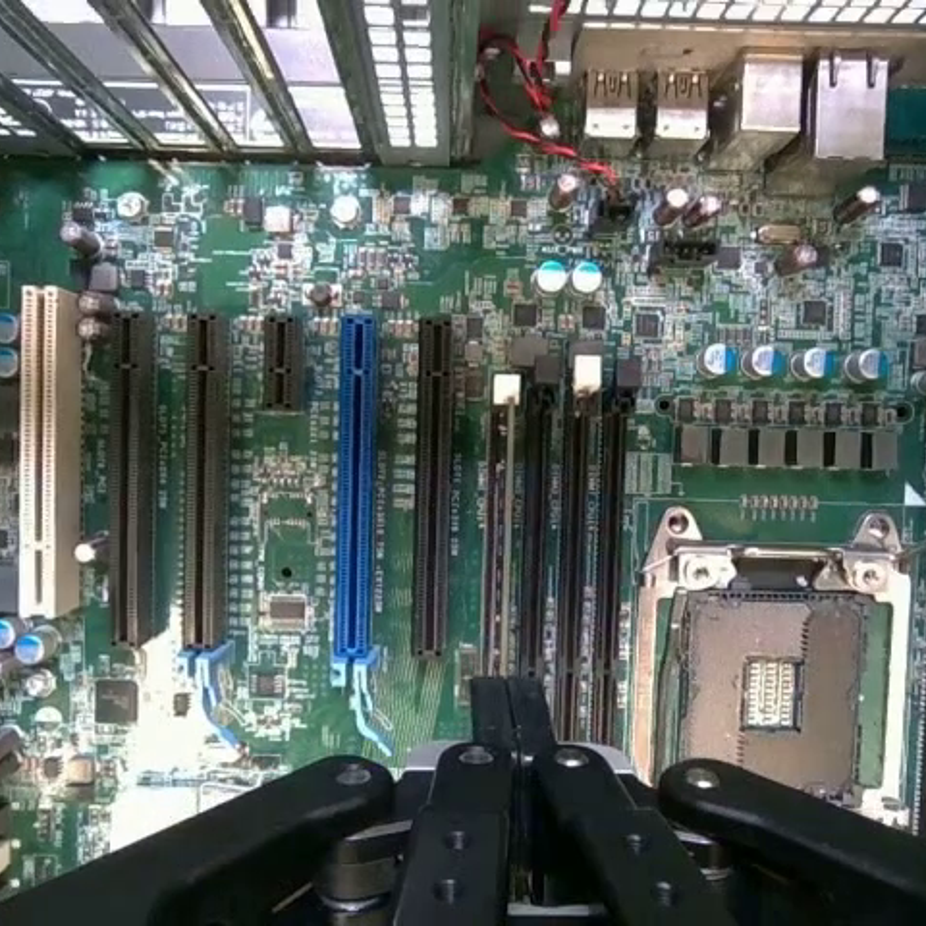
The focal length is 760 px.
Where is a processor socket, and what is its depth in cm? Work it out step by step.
Position in the image: (772, 685)
Edge pixels: (631, 663), (907, 668)
Apparent size = sqrt((907 - 631)^2 + (668 - 663)^2) = 276 px
Physical size: about 7.8 cm
Distance = focal length * physical size / apparent size = 760 * 7.8 / 276 = 21.5 cm
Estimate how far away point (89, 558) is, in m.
0.20
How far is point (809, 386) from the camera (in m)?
0.21
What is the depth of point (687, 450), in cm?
20.4
